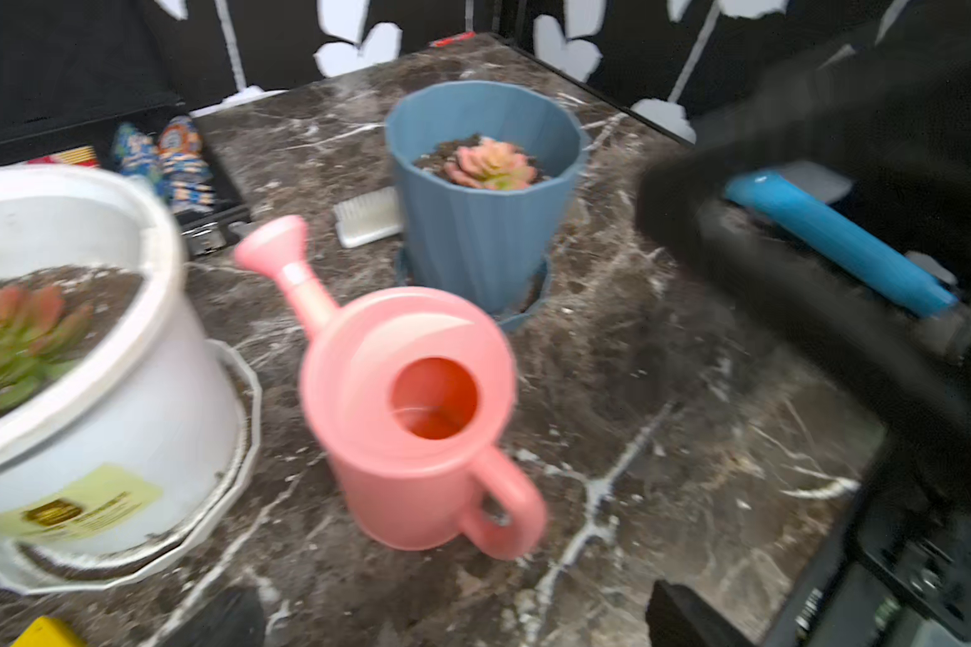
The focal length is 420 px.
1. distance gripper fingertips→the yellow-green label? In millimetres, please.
Distance is 193 mm.
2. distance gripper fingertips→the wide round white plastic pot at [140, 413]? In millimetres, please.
Distance is 170 mm.
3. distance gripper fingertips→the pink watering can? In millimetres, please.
Distance is 106 mm.
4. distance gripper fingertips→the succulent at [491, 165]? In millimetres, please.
Distance is 274 mm.
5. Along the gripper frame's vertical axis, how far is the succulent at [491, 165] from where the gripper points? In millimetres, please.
Go 71 mm up.
